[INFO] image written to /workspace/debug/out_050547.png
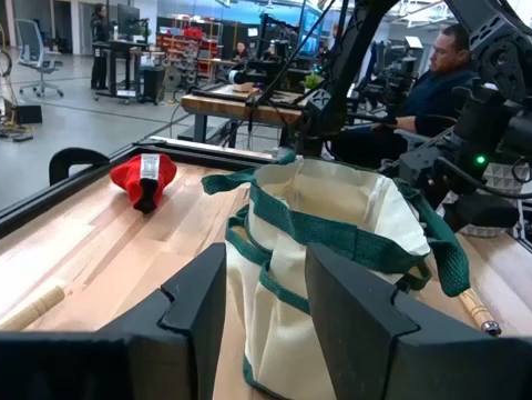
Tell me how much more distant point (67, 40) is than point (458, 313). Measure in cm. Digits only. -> 470.8
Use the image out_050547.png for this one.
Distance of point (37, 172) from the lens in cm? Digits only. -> 289.2
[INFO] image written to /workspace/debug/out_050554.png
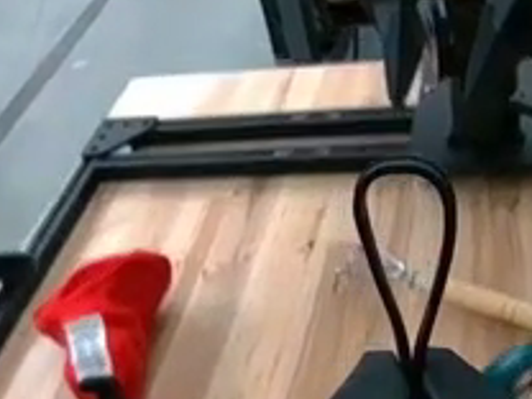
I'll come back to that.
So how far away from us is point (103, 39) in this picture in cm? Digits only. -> 335.7
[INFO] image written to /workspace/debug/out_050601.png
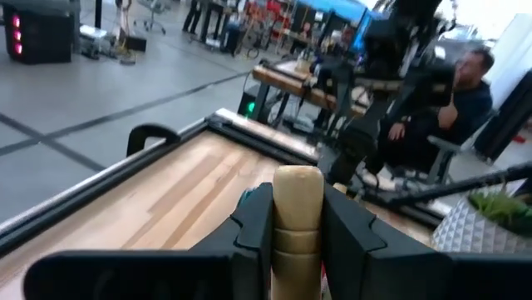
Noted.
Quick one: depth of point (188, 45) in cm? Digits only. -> 533.7
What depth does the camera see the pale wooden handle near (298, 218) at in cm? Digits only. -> 8.5
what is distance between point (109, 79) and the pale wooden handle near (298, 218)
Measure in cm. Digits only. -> 351.0
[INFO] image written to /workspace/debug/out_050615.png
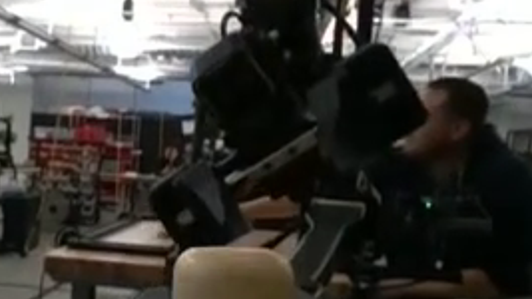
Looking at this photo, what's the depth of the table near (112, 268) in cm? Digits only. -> 158.8
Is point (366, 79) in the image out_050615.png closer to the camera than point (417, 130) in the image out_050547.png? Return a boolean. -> True
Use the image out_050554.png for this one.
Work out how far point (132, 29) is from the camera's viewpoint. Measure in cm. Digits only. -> 338.0
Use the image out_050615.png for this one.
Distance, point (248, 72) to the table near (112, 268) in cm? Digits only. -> 125.2
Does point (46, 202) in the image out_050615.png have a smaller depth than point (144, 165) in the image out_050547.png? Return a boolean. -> False
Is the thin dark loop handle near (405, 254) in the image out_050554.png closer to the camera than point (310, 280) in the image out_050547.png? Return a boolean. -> False
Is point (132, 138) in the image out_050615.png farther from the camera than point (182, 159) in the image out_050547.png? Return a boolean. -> True
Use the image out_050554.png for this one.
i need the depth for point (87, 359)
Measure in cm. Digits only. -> 53.5
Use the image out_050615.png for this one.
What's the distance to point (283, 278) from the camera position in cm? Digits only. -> 9.0
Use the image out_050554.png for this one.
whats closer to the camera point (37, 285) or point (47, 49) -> point (37, 285)
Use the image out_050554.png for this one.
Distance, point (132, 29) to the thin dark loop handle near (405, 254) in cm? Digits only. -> 289.1
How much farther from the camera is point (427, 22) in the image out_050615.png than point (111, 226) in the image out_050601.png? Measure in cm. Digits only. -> 509.1
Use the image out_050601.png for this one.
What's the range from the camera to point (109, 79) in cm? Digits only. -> 299.0
